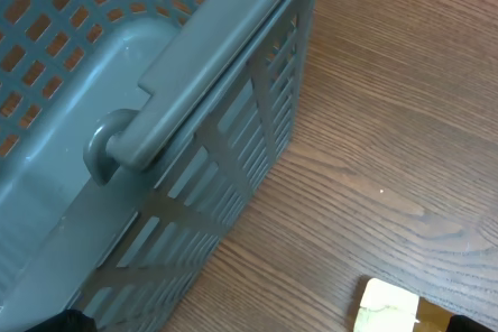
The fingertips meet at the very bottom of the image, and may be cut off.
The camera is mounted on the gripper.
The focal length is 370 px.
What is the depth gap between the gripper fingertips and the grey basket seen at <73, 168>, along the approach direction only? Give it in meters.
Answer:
0.281 m.
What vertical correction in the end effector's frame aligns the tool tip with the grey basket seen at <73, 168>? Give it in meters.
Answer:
Down by 0.062 m.
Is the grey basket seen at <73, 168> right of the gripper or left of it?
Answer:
Left.
